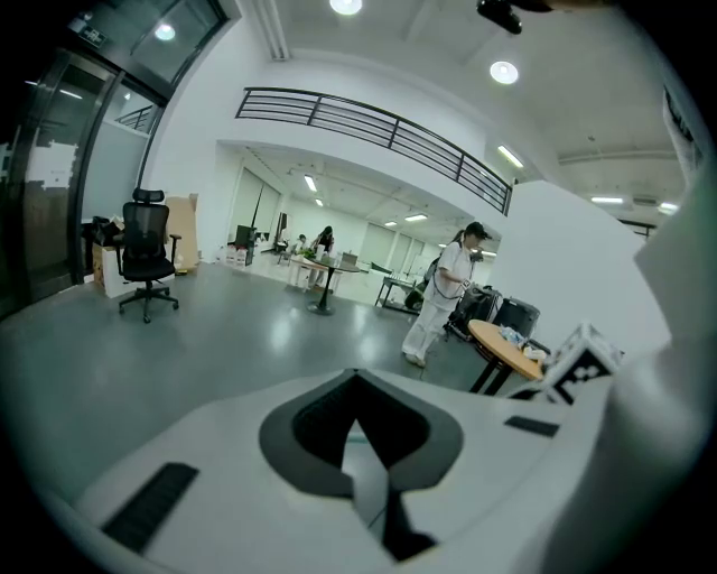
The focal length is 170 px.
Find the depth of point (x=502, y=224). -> 2981 millimetres
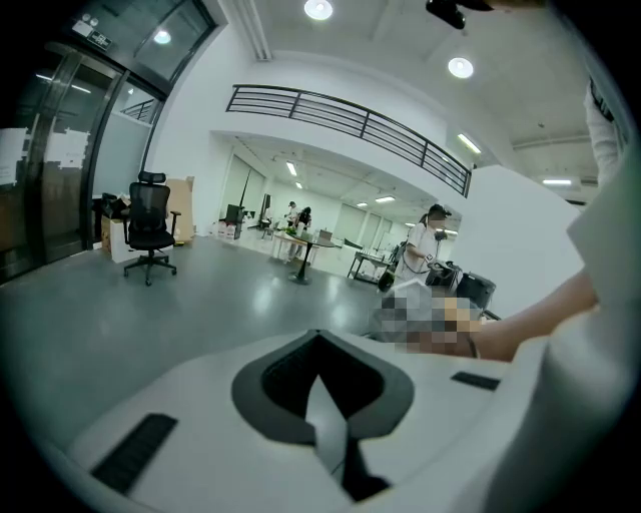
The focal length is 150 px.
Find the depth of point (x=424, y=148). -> 2412 millimetres
